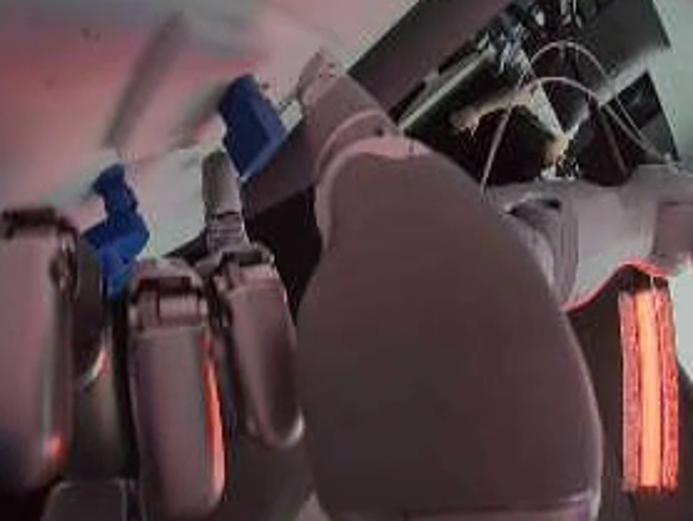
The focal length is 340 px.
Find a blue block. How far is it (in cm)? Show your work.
Pixel: (255, 133)
Edges: (230, 87), (267, 161)
Size in pixels = sqrt((267 - 230)**2 + (161 - 87)**2) = 83 px
Real size ~ 2.9 cm
Depth = focal length * real size / size in pixels = 340 * 2.9 / 83 = 11.9 cm
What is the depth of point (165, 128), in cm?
11.6
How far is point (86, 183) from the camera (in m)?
0.12
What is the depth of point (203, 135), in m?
0.14
